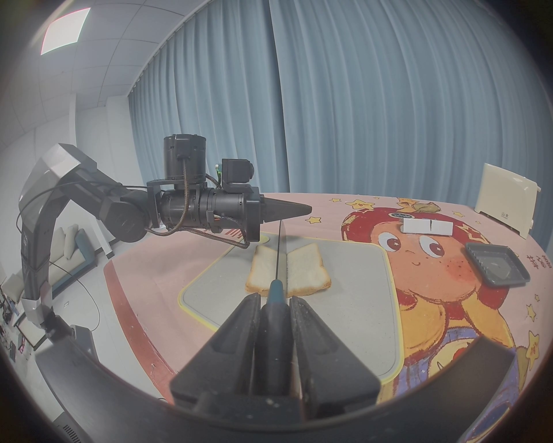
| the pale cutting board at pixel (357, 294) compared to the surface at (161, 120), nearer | the pale cutting board at pixel (357, 294) |
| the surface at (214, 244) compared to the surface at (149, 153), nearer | the surface at (214, 244) |
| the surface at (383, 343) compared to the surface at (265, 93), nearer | the surface at (383, 343) |
